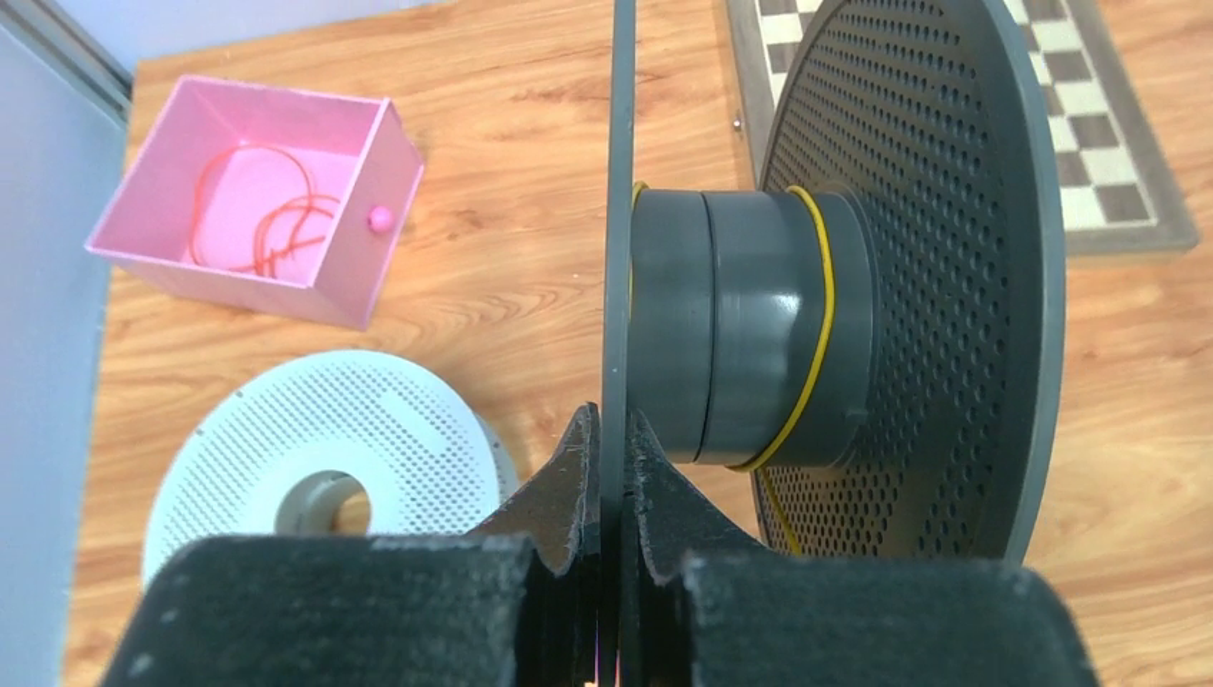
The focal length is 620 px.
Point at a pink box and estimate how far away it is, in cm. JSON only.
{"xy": [251, 142], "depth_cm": 51.0}
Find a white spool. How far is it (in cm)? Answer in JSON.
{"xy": [346, 421], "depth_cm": 35.6}
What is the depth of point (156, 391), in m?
0.443
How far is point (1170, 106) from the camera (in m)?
0.473
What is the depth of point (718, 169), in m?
0.480
